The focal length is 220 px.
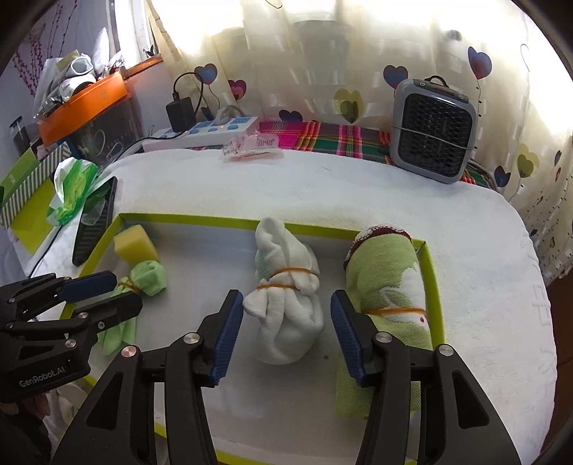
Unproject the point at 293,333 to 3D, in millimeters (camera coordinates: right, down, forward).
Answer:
(4, 45, 99)

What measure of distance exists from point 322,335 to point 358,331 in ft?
0.19

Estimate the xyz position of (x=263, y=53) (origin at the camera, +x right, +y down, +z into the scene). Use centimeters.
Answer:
(-3.7, -32.0, 27.4)

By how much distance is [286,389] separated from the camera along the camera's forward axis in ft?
0.36

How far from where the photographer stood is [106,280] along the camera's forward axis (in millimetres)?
133

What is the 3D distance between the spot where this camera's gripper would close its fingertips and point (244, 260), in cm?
5.6

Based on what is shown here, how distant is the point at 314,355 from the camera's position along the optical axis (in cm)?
12.2

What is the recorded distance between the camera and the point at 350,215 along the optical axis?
8.02 inches

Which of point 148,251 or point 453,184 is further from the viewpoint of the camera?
point 453,184

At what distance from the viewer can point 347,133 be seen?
35.2 cm

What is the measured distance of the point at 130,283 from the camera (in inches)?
5.43

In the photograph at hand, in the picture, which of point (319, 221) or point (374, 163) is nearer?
point (319, 221)

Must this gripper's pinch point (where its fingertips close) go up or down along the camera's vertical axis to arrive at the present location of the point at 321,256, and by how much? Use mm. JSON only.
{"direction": "up", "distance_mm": 24}

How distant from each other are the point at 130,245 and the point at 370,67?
41.1 cm

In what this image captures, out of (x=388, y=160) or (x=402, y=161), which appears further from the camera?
(x=388, y=160)

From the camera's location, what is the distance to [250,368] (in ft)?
0.39

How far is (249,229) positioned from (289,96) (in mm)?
326

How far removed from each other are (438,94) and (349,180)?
0.544 ft

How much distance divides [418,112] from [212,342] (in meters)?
0.30

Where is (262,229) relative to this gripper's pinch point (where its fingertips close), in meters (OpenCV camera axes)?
(-0.015, -0.043, 0.006)

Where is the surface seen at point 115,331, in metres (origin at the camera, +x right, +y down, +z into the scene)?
(-0.124, 0.068, 0.116)

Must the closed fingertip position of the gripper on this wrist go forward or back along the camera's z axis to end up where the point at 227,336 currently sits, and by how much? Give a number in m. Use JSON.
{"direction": "back", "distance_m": 0.047}

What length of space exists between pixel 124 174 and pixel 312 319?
0.38 meters

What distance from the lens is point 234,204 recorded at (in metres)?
0.22

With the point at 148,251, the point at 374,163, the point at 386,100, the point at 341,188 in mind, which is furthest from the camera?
the point at 386,100

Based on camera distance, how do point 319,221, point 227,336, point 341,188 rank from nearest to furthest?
point 227,336
point 319,221
point 341,188

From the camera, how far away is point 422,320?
0.09 meters
